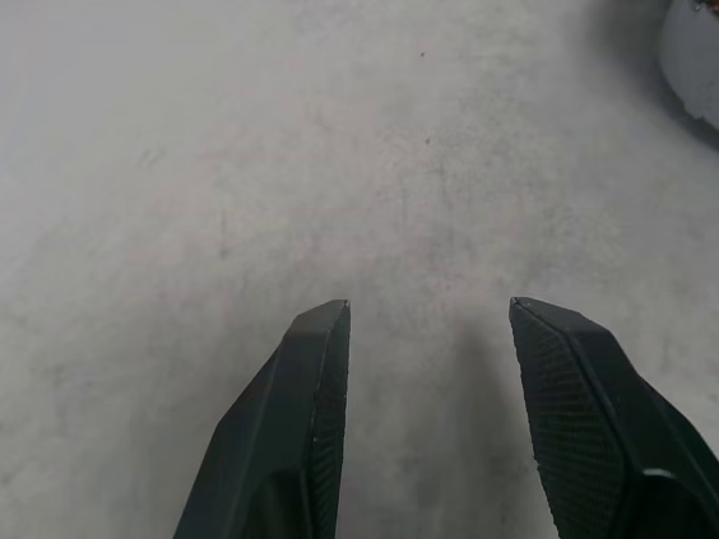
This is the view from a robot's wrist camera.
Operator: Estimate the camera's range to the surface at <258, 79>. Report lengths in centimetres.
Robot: Looks like 17.4 cm.
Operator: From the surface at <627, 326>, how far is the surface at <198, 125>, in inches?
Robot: They're about 5.4 in apart.
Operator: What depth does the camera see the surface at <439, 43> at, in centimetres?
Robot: Roughly 17.6 cm.
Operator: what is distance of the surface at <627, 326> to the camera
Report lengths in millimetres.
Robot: That's 111 mm.
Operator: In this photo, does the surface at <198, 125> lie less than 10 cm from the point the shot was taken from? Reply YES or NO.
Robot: NO
